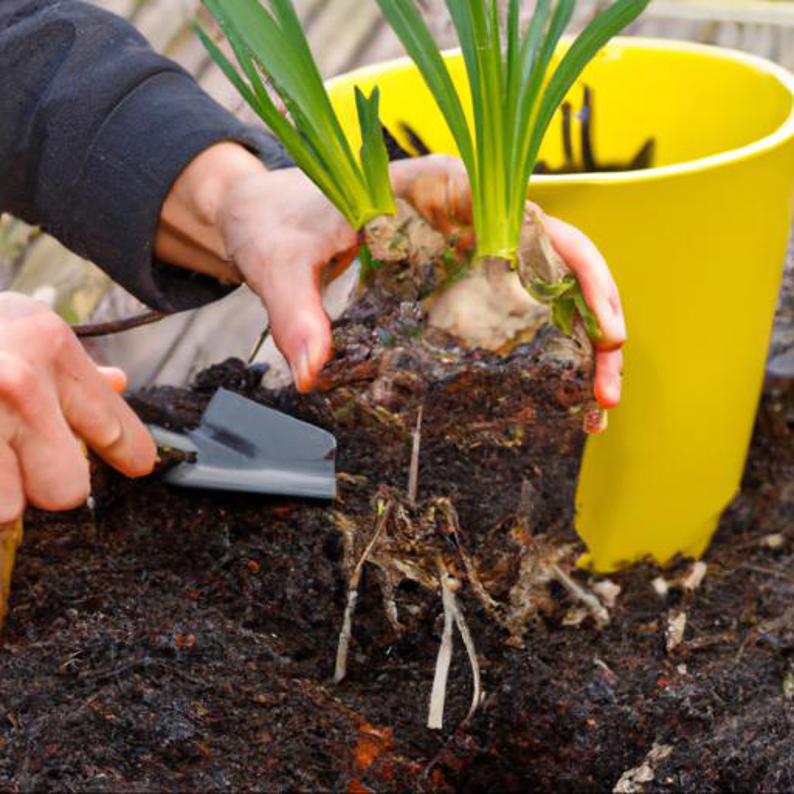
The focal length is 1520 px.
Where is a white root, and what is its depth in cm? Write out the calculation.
Position in the image: (354, 597)
Endpoints: (334, 681), (388, 503)
Apparent size = sqrt((388 - 334)^2 + (681 - 503)^2) = 186 px
Actual size: about 7.3 cm
Distance from the camera = focal length * actual size / apparent size = 1520 * 7.3 / 186 = 59.7 cm
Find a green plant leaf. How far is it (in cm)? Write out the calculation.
Position in the image: (374, 151)
Endpoints: (357, 86), (385, 213)
Apparent size = sqrt((385 - 357)^2 + (213 - 86)^2) = 130 px
Actual size: about 4.8 cm
Distance from the camera = focal length * actual size / apparent size = 1520 * 4.8 / 130 = 56.1 cm
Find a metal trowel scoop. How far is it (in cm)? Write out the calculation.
Position in the image: (253, 452)
Endpoints: (154, 438), (335, 466)
Apparent size = sqrt((335 - 154)^2 + (466 - 438)^2) = 183 px
Actual size: about 8.0 cm
Distance from the camera = focal length * actual size / apparent size = 1520 * 8.0 / 183 = 66.4 cm
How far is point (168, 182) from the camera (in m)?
0.66
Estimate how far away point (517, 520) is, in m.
0.61
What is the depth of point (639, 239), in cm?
63.6
